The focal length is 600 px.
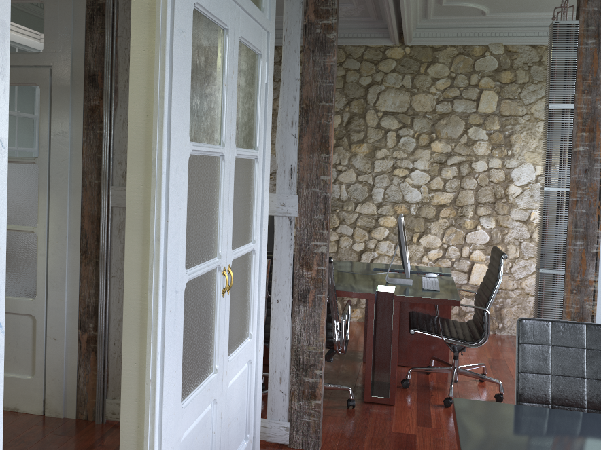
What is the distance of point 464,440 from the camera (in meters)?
2.05

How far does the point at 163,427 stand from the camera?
1856 mm

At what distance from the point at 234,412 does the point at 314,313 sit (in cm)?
77

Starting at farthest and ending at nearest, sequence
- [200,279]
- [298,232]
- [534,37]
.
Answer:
[534,37] → [298,232] → [200,279]

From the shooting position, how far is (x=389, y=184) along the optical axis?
236 inches

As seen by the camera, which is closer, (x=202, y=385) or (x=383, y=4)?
(x=202, y=385)

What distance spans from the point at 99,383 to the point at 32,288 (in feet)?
2.30

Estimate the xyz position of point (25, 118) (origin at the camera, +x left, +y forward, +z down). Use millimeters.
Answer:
(1633, 3518, -633)

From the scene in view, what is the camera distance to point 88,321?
3.55 metres

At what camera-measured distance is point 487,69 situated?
5.72m

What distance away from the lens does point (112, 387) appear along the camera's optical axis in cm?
357

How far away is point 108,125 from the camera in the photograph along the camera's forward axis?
3400mm

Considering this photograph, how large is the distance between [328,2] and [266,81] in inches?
25.4

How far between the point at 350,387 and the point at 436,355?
0.85 metres

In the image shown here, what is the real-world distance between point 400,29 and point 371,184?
1558 millimetres

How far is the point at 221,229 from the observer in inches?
92.1

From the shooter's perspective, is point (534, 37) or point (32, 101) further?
point (534, 37)

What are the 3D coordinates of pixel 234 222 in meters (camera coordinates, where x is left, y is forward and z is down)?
(0.28, 2.53, -0.01)

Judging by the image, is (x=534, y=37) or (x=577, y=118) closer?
(x=577, y=118)

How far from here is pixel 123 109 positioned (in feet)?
11.2

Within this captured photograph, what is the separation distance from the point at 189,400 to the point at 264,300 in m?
0.95

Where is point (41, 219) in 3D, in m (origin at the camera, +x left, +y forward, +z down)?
(1.53, 3.54, -0.03)

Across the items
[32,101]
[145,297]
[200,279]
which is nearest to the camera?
[145,297]
